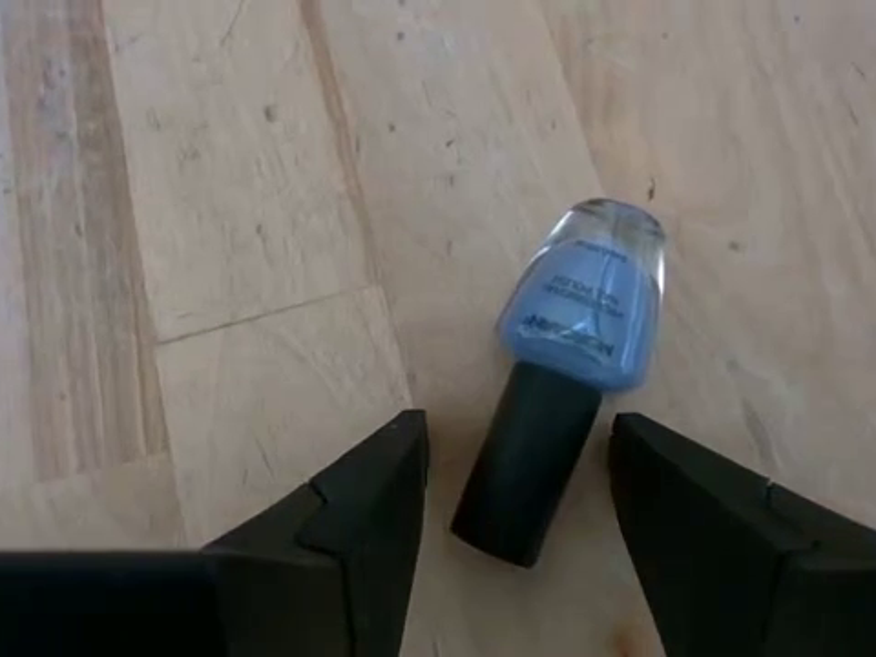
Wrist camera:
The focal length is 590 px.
**distance left right from fingers to the blue nail polish bottle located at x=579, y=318? Use centimeters. Positive means right.**
0.7

**Should the arm shift up or down, in the image from its camera, to be aimed at the blue nail polish bottle?**
up

